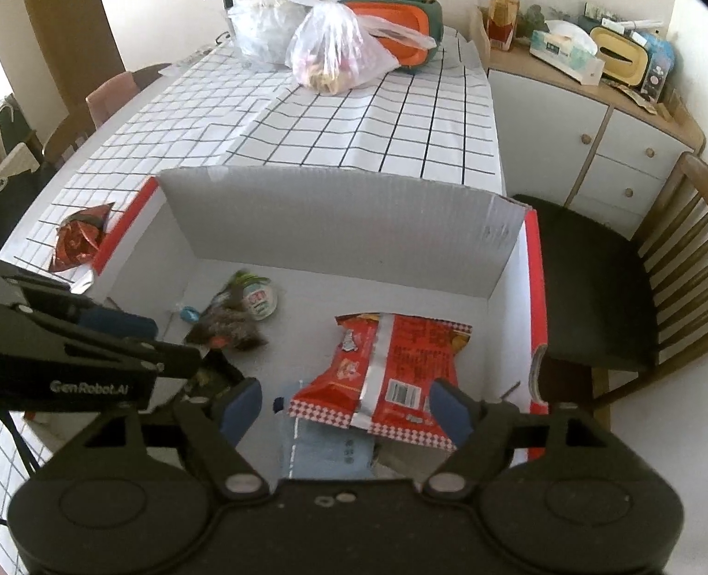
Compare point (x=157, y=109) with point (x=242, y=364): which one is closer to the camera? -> Point (x=242, y=364).
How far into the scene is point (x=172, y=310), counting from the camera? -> About 27.9cm.
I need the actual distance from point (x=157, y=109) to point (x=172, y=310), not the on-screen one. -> About 52.3cm.
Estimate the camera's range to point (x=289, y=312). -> About 27.7cm.
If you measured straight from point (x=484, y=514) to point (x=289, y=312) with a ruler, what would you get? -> About 24.4cm.
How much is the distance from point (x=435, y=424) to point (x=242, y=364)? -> About 15.4cm.
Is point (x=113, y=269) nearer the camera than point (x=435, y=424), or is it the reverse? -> Point (x=435, y=424).
